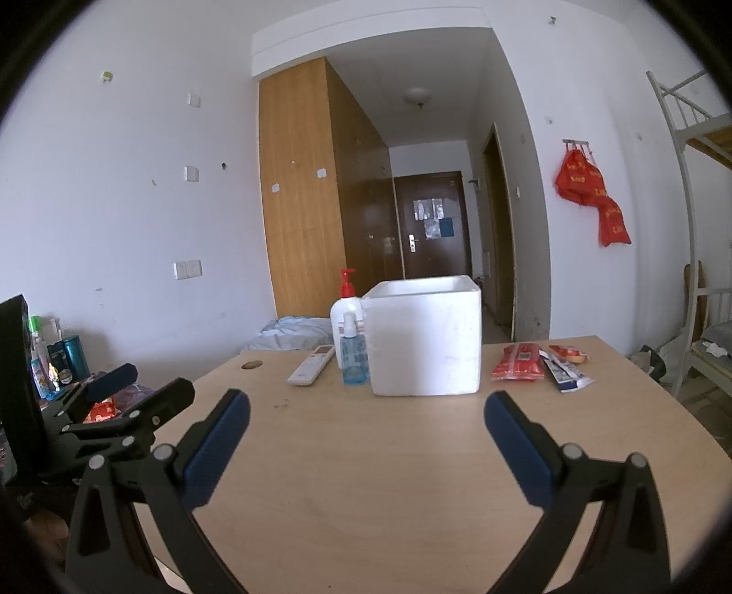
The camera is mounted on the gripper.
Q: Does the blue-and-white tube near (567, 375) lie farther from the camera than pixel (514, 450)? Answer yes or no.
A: yes
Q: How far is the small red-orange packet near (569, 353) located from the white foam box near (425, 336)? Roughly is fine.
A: roughly 0.28 m
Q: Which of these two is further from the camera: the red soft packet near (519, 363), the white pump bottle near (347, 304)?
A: the white pump bottle
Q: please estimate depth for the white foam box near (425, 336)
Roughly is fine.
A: roughly 0.39 m
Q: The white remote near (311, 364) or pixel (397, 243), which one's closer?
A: the white remote near (311, 364)
